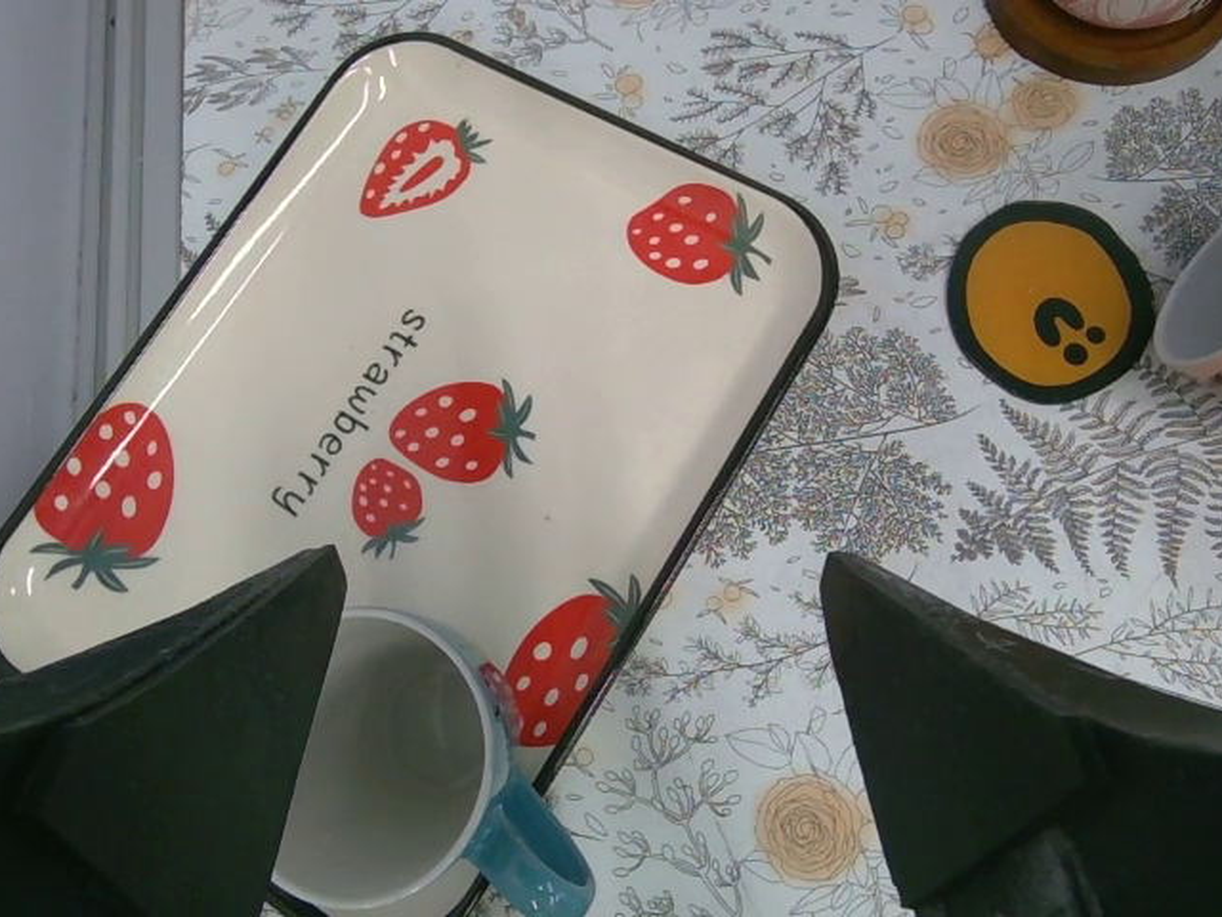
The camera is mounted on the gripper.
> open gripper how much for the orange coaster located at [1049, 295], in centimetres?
Maybe 8.6 centimetres.
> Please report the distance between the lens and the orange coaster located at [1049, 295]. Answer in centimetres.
34.7 centimetres.
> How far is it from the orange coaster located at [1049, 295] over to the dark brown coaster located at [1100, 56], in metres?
Just about 0.113 metres.
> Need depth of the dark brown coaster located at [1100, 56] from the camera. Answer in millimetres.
Around 359 millimetres.
